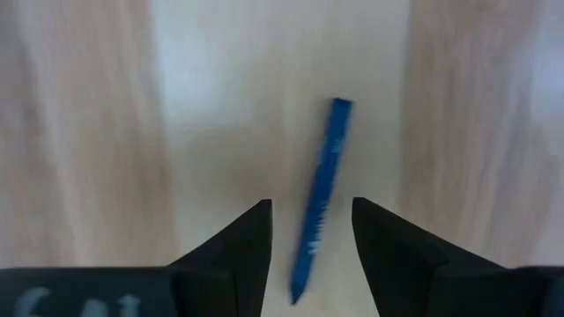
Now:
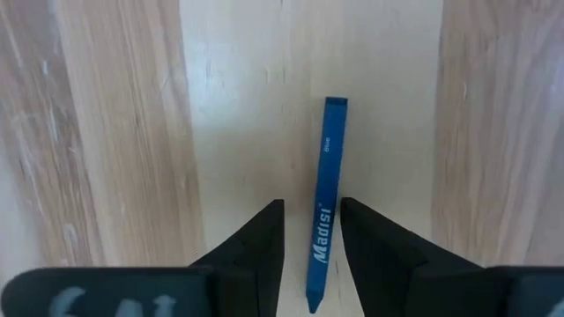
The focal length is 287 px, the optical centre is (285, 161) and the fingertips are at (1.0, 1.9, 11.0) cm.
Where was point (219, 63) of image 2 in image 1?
[195, 61]
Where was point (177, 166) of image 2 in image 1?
[149, 161]
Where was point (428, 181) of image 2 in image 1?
[398, 178]
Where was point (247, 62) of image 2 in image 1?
[223, 61]
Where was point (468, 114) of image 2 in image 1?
[434, 112]
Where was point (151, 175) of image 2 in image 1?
[121, 170]
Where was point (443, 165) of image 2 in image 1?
[411, 162]
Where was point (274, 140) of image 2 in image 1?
[254, 137]
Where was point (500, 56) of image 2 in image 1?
[464, 56]
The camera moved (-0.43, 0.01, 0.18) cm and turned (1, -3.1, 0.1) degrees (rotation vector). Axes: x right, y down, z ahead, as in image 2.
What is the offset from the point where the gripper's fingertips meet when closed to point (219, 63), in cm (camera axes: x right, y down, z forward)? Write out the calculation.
Same point in image 1: (195, 61)
Lens distortion: small
With the camera's turn undone = (195, 61) rotated by (-1, 3.1, -0.1) degrees = (212, 68)
Disparity in x = 212 - 219 = -7 px, too small to triangulate
Depth: about 9.8 cm
Right of the camera = (x - centre x) * depth / focal length = (219 - 285) * 9.8 / 287 = -2.3 cm
Down from the camera = (y - centre y) * depth / focal length = (63 - 161) * 9.8 / 287 = -3.3 cm
Offset = (right, down, depth) - fingertips = (-2.3, -3.3, 9.8) - (1.0, 1.9, 11.0) = (-3.3, -5.2, -1.2) cm
Between the fingers? no
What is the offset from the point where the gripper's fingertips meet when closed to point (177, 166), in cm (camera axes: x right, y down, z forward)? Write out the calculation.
Same point in image 1: (149, 161)
Lens distortion: small
With the camera's turn undone = (149, 161) rotated by (-1, 3.1, -0.1) degrees = (168, 166)
Disparity in x = 168 - 177 = -9 px, too small to triangulate
Depth: about 10.7 cm
Right of the camera = (x - centre x) * depth / focal length = (177 - 285) * 10.7 / 287 = -4.0 cm
Down from the camera = (y - centre y) * depth / focal length = (166 - 161) * 10.7 / 287 = 0.2 cm
Offset = (right, down, depth) - fingertips = (-4.0, 0.2, 10.7) - (1.0, 1.9, 11.0) = (-5.0, -1.7, -0.3) cm
Between the fingers? no
